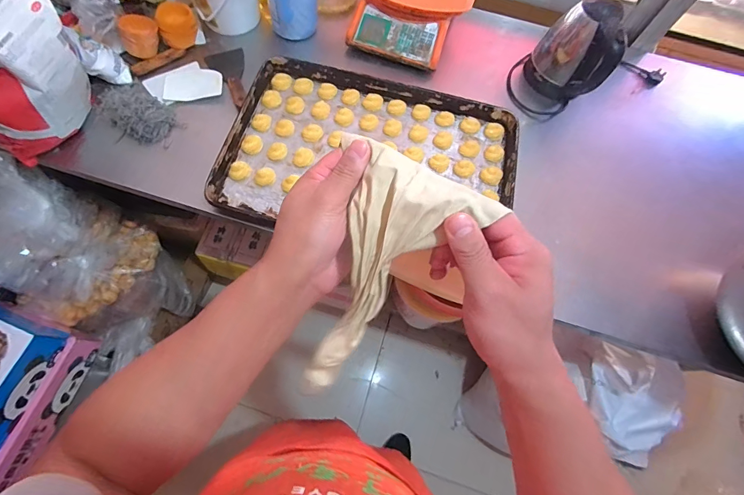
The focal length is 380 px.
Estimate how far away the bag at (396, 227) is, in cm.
28.4
